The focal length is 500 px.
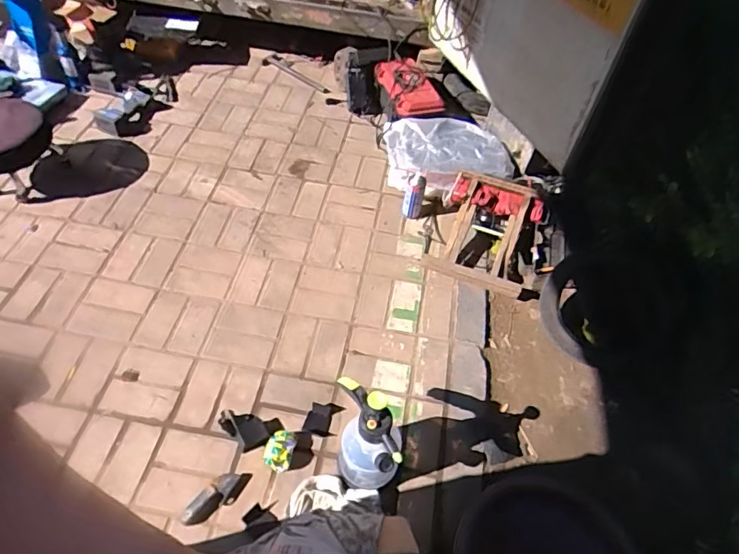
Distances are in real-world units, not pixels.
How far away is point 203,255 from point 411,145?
0.85 m

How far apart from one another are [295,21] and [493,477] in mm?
1992

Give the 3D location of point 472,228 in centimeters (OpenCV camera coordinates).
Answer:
(35.1, -16.7, 170.3)

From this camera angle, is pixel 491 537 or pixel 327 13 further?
pixel 327 13

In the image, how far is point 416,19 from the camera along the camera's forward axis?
2.28 metres

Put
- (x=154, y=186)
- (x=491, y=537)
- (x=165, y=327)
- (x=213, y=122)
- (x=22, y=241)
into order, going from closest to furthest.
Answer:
(x=491, y=537), (x=165, y=327), (x=22, y=241), (x=154, y=186), (x=213, y=122)

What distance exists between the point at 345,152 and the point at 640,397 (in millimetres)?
1362

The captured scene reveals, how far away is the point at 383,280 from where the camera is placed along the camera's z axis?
161.2cm

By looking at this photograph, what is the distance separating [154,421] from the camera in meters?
1.27

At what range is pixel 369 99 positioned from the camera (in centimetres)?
221.9

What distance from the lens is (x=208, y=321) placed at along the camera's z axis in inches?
56.96

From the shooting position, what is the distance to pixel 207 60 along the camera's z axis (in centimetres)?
240.5

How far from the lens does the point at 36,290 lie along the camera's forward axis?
1.50 meters

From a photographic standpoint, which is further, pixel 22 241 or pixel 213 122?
pixel 213 122

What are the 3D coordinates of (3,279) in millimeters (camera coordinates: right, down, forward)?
(-1111, 8, 1515)

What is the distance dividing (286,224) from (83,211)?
2.189 feet

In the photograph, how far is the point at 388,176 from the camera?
1.83 meters

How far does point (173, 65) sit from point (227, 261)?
1.23 meters

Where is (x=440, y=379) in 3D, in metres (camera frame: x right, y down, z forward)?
(0.197, 0.285, 1.384)

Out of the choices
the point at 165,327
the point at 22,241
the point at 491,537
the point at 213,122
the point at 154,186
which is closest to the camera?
the point at 491,537

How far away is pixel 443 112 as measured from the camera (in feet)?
6.68

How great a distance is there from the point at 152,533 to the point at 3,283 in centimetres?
152.4

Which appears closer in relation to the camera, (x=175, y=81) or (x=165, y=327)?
(x=165, y=327)
